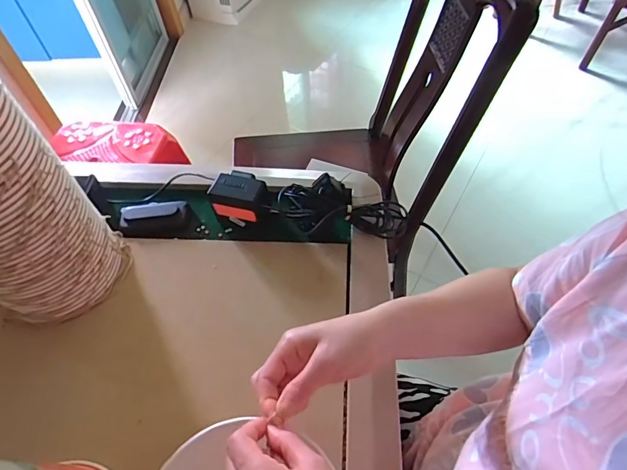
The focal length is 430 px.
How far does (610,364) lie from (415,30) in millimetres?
961

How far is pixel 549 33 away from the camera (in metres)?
2.26

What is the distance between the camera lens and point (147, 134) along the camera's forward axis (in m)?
1.04

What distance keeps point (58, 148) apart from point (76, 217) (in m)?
0.64

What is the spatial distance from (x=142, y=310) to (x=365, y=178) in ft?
1.29

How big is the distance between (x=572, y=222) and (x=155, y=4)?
8.432 feet

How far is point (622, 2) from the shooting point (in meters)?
1.94

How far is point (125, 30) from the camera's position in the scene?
6.570ft

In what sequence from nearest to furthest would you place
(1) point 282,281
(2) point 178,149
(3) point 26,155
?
(3) point 26,155
(1) point 282,281
(2) point 178,149

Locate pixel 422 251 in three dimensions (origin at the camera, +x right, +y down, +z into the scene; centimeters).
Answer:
(35.5, 5.4, 139.1)

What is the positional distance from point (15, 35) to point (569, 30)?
2871 millimetres

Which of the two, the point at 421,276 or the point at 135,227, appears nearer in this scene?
the point at 135,227

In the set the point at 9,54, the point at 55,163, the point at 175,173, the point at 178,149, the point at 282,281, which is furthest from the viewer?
the point at 9,54

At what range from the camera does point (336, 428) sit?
47.8cm

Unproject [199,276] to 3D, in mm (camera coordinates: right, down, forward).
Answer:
(-161, 59, 601)

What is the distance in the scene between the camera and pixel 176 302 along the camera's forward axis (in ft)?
1.93

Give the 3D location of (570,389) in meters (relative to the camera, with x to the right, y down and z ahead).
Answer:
(0.189, 0.114, 0.313)

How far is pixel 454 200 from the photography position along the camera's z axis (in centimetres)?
223.7

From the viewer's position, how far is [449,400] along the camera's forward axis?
605 millimetres

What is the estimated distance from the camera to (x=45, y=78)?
2056 millimetres

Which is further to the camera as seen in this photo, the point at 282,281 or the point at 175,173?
the point at 175,173

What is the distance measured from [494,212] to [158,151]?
1836 mm

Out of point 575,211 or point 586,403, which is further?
point 575,211
